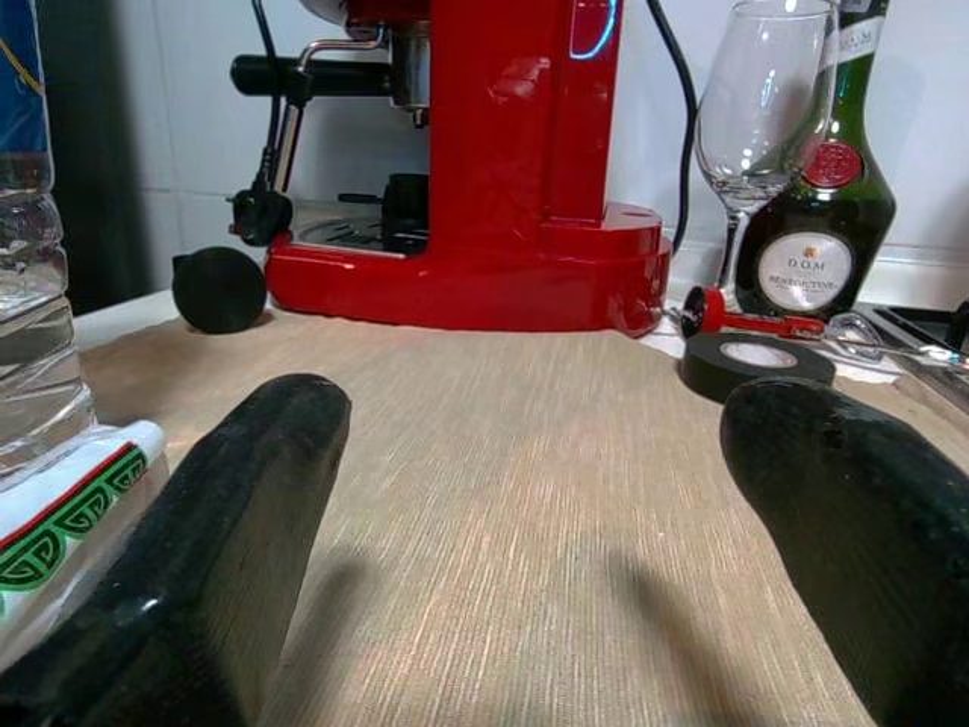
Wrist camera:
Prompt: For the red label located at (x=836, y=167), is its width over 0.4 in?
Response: yep

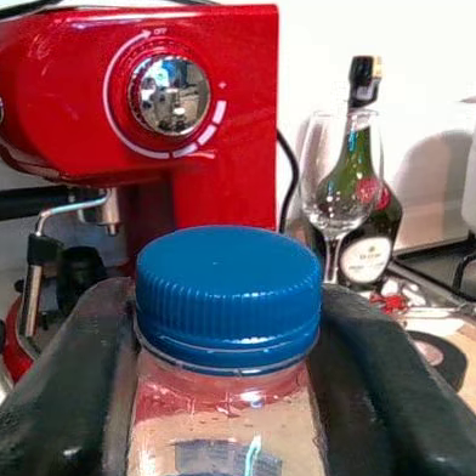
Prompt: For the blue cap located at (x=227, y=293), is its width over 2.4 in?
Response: nope

